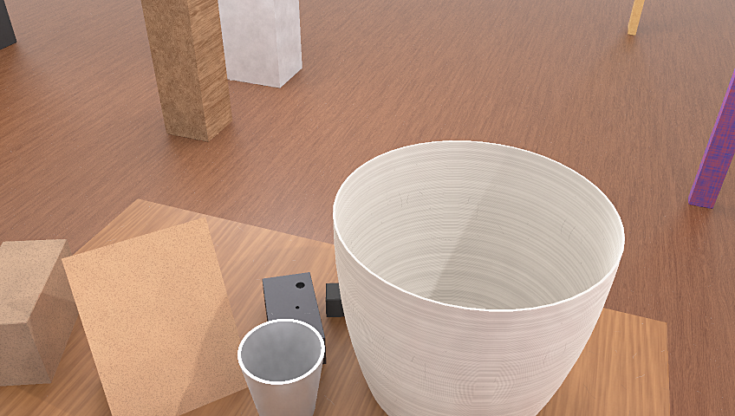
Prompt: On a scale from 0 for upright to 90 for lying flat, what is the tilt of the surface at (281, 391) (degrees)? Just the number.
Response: 8

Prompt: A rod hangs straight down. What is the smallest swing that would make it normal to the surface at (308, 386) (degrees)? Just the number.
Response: 82

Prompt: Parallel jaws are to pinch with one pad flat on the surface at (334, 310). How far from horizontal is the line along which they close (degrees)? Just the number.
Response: 0

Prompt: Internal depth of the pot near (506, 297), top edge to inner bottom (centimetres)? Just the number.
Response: 20

